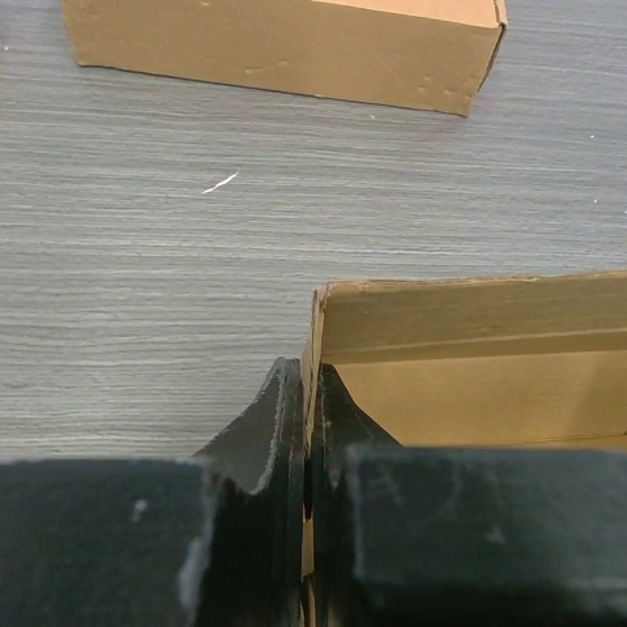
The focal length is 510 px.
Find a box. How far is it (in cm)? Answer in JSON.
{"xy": [402, 52], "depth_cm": 30.8}
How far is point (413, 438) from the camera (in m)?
0.237
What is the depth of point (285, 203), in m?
0.298
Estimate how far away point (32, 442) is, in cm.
22.6
